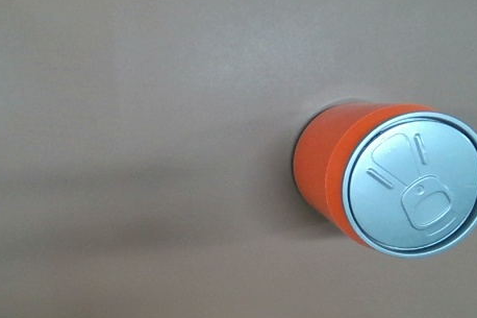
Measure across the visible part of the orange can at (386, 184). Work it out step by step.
Real span ≈ 16.3 cm
Opposite edges: (360, 243), (423, 105)
Span in the image = √((423 − 360)² + (243 − 105)²) = 152 px
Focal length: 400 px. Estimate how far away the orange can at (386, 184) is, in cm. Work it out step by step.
Distance = focal length × real span ÷ span in the image = 400 × 16.3 ÷ 152 = 42.9 cm
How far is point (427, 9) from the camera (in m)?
0.587
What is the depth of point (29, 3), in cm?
59.5
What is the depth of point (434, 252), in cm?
45.2
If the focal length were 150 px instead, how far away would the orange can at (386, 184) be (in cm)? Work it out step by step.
Distance = focal length × real span ÷ span in the image = 150 × 16.3 ÷ 152 = 16.1 cm
